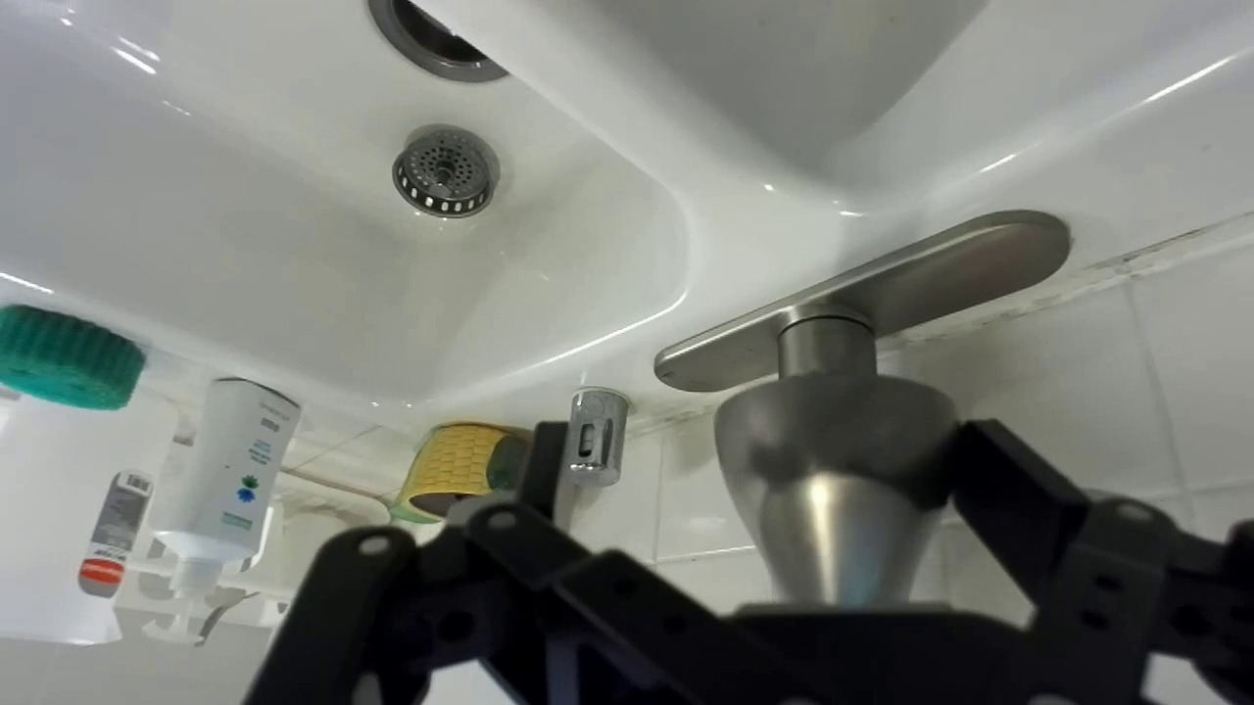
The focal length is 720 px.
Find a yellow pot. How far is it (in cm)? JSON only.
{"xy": [461, 464], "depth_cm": 58.9}
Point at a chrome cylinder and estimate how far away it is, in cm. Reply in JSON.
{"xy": [601, 437], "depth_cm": 52.2}
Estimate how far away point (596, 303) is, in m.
0.498
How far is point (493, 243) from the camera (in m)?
0.635
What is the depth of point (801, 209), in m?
0.365
